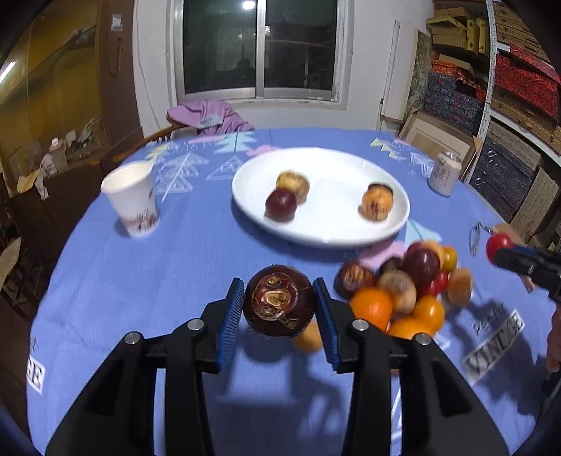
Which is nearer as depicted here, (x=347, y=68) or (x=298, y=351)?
(x=298, y=351)

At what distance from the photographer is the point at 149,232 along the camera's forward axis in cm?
25.4

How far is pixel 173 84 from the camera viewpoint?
102.8 centimetres

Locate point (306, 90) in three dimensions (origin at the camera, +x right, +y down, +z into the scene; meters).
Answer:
(0.206, -0.979, 1.261)

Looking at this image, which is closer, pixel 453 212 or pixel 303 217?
pixel 303 217

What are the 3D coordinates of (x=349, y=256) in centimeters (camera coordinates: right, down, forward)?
(8.2, 2.9, 23.7)

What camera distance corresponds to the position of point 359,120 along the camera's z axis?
1.334 metres

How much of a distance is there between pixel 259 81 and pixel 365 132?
3.118ft

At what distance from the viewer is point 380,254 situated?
0.789 feet

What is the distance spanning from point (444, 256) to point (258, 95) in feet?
4.737

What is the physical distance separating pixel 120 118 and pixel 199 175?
38.58 inches

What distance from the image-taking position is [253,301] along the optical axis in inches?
4.13

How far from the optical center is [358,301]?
15.5 centimetres

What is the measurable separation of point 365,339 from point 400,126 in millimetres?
1812

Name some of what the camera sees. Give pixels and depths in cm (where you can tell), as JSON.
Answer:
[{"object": "white plate", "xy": [337, 232], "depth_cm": 25.8}, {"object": "paper cup", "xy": [132, 198], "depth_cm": 21.1}, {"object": "dark brown round fruit", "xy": [279, 301], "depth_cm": 10.3}, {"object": "dark red fruit", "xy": [281, 204], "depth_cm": 24.6}, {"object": "red tomato", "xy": [499, 246]}, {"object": "purple cloth", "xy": [210, 118], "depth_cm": 93.0}]

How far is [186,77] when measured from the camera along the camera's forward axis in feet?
3.560

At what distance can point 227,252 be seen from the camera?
0.239 m
